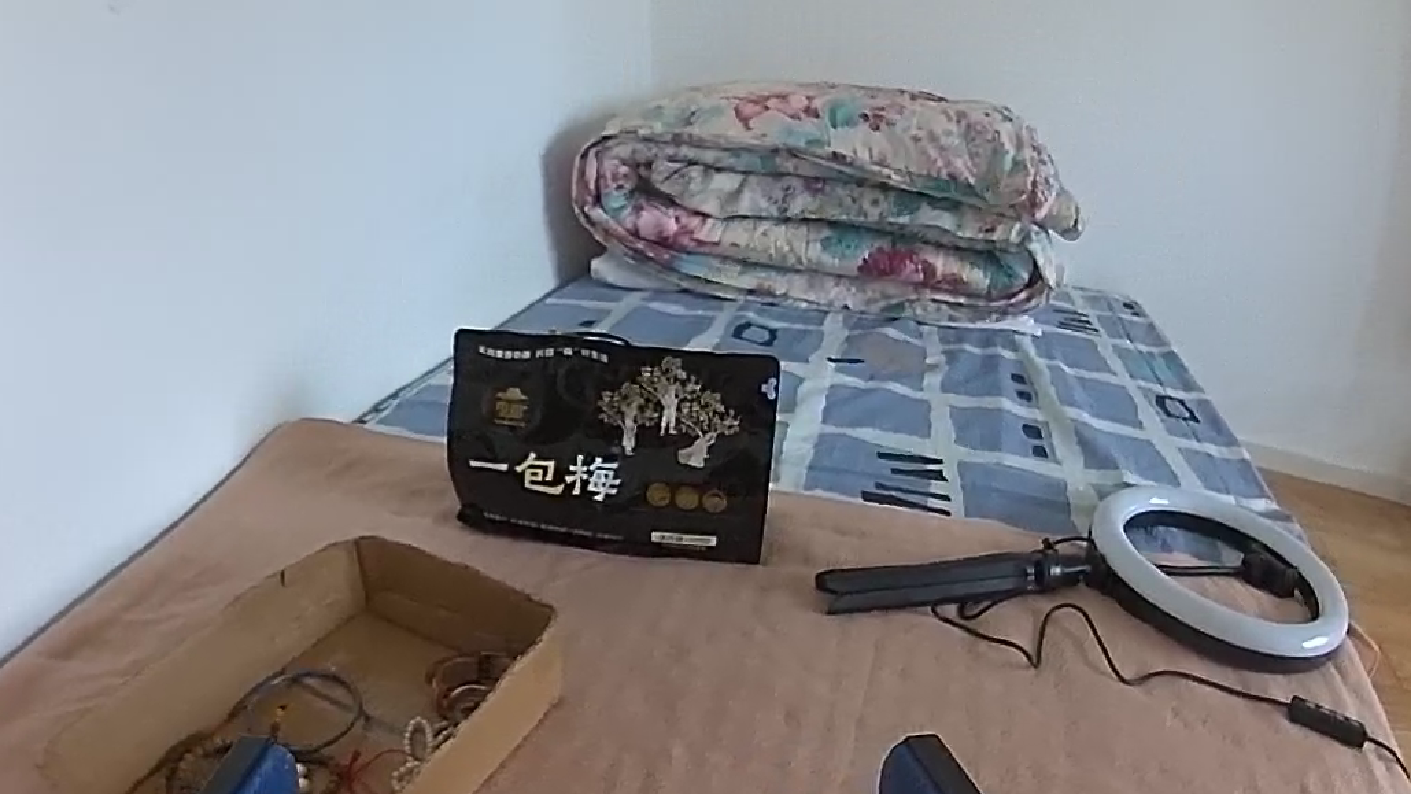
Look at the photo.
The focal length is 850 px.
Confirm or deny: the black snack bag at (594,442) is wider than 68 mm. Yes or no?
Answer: Yes
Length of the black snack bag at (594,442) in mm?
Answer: Approximately 231 mm
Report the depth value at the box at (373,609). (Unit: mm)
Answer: Approximately 542 mm
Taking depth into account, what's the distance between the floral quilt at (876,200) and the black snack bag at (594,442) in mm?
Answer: Approximately 737 mm
